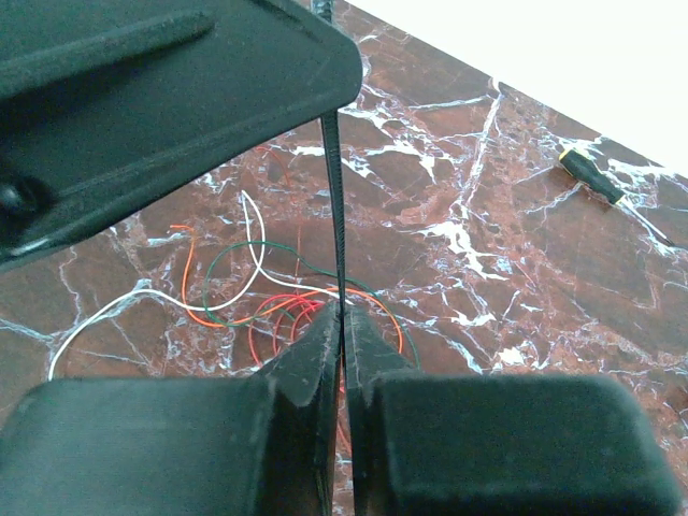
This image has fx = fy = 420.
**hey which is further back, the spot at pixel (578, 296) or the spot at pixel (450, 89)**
spot at pixel (450, 89)

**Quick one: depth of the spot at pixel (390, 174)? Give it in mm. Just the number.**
454

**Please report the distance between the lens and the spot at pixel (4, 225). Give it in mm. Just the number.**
68

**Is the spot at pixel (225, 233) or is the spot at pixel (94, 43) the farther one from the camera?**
spot at pixel (225, 233)

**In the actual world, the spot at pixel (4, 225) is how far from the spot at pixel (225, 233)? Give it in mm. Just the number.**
321

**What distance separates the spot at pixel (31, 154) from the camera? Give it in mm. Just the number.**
72

